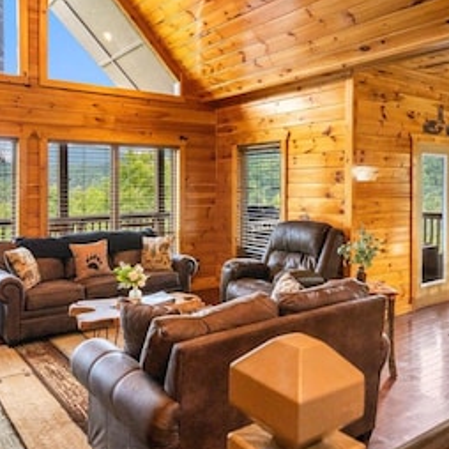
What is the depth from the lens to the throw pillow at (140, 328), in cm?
237.3
